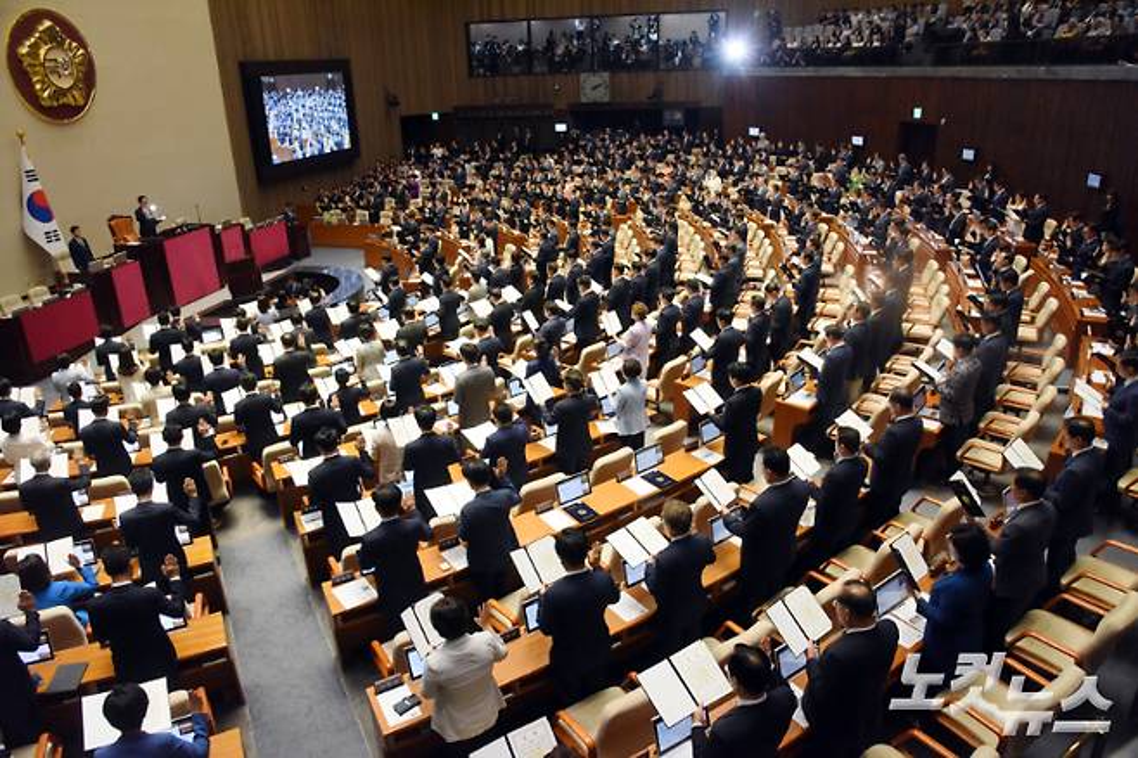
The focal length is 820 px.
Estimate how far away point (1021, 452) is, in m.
6.30
